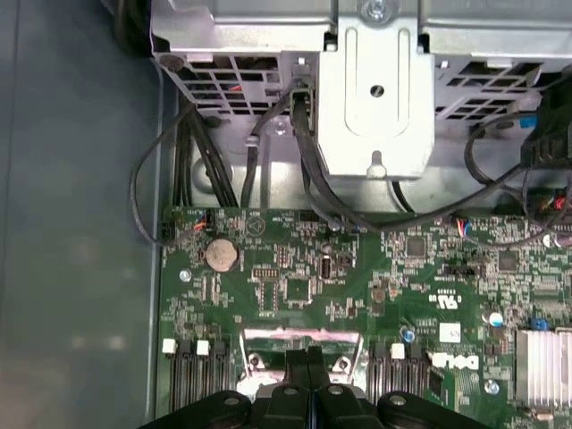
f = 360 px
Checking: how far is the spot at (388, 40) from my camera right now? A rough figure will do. 147 millimeters
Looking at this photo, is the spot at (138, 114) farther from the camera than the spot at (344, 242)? no
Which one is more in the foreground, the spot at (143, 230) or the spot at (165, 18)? the spot at (165, 18)
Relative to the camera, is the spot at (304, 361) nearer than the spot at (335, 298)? yes
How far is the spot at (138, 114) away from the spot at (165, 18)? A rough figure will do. 60 millimeters
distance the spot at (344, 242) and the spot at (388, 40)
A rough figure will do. 119 millimeters
